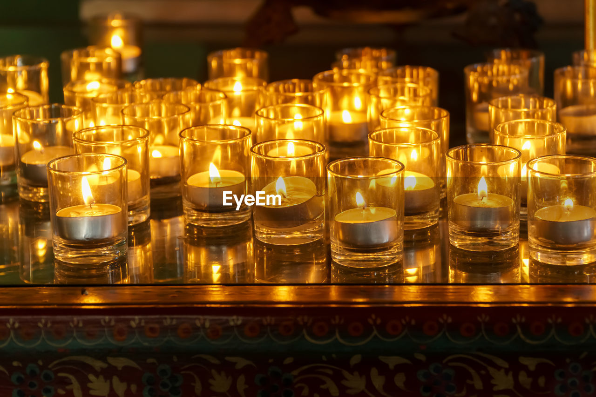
depth of the lit candle near [291, 203]	0.74 meters
sensor-to-glass candle holder rim near [98, 172] distance	0.72 meters
measured depth of the clear glass votive holder near [88, 210]	0.73 meters
camera depth of the spot at pixel [330, 315]	0.68 meters
